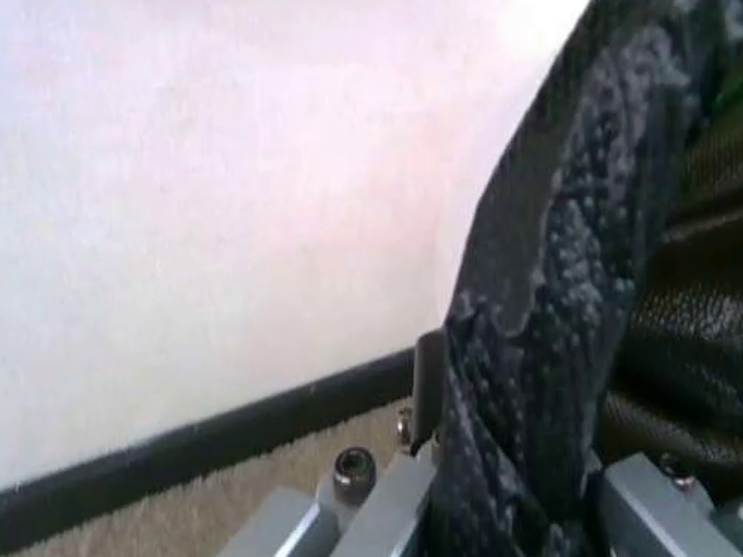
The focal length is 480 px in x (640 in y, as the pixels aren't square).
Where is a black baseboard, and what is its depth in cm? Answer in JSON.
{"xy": [3, 523], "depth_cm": 35.4}
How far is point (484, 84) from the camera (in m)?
0.391
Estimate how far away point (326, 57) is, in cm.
31.4
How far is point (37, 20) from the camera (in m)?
0.230
